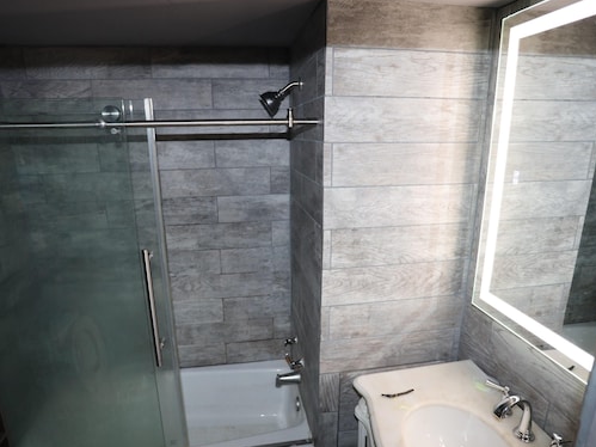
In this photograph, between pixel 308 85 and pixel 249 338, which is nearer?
pixel 308 85

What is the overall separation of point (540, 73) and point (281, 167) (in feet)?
4.34

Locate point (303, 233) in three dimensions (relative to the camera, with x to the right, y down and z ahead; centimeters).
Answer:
(3, 5, 178)

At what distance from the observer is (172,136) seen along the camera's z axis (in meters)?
2.01

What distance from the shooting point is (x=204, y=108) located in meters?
2.02

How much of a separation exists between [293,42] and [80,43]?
1117 mm

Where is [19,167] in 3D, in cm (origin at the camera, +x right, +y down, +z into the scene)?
(-124, -25, 152)

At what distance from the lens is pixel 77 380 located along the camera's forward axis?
1.69 metres

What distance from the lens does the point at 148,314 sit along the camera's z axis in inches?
62.8

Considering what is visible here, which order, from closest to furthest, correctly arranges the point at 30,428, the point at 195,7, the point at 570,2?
the point at 570,2 → the point at 195,7 → the point at 30,428

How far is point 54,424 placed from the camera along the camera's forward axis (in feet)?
5.51

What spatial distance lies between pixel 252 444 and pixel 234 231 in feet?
3.80

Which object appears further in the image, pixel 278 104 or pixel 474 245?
pixel 278 104

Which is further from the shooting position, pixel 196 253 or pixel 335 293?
pixel 196 253

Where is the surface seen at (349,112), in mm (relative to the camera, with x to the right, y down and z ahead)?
(186, -405, 1287)

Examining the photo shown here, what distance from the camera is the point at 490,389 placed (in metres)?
1.35

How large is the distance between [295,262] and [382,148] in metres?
0.98

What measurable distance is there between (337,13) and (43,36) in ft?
4.77

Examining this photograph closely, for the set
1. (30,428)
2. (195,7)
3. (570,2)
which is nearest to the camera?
(570,2)

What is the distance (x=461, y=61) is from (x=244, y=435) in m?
2.33

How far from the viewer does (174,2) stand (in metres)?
1.27

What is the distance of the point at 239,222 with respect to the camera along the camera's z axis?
2.19m

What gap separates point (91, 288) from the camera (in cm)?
162
